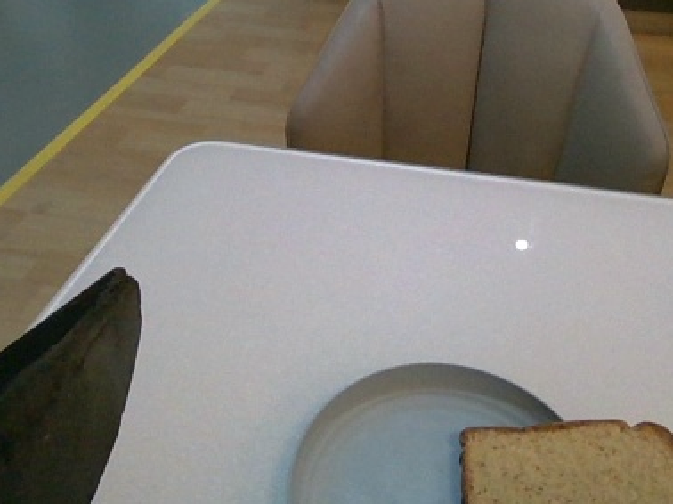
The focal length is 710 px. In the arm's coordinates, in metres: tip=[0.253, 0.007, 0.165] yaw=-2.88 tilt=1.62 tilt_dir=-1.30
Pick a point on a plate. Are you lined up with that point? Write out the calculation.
Plate: pixel (372, 460)
Spot straight below the gripper: below the picture
Offset right in the picture ≈ 0.007 m
Offset up in the picture ≈ 0.242 m
Picture right, in the arm's axes = (cos(yaw), sin(yaw)) = (cos(-2.88), sin(-2.88)) = (-0.966, -0.259)
Picture up, in the arm's axes = (-sin(yaw), cos(yaw)) = (0.259, -0.966)
Move = offset right · picture right + offset up · picture up = 0.007 · (-0.966, -0.259) + 0.242 · (0.259, -0.966) = (0.056, -0.236) m
New position = tip + move = (0.253, 0.007) + (0.056, -0.236) = (0.309, -0.229) m
Distance to move = √(0.056² + (-0.236)²) = 0.243 m
Lined up (within 0.02 m)? 0.243 ≥ 0.02, so no
